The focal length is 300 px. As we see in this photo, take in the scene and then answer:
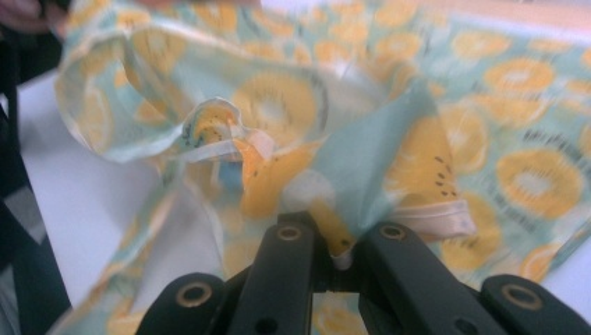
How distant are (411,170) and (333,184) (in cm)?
2.3

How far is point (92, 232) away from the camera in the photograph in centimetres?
27.4

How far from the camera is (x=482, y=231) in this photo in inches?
7.92

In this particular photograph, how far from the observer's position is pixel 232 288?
6.2 centimetres

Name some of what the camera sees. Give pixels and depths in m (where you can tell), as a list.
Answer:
- cloth [279, 140]
- bag [335, 236]: 0.081 m

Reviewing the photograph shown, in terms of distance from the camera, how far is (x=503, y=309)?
2.07 inches

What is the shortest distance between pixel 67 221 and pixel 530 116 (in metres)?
0.42

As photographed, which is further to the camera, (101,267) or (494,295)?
(101,267)

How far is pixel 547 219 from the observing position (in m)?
0.20

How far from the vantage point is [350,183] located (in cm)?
8.4

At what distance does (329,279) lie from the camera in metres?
0.08

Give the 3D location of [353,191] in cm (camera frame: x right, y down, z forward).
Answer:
(1.6, 0.7, 8.2)

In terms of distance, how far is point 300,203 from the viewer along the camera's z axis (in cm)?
8.7

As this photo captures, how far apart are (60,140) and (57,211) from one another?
0.427 ft

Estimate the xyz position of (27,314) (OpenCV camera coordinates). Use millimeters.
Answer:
(-213, 117, 240)

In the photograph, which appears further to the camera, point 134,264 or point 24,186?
point 24,186

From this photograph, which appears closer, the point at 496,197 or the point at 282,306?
the point at 282,306

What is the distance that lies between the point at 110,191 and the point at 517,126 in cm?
37.0
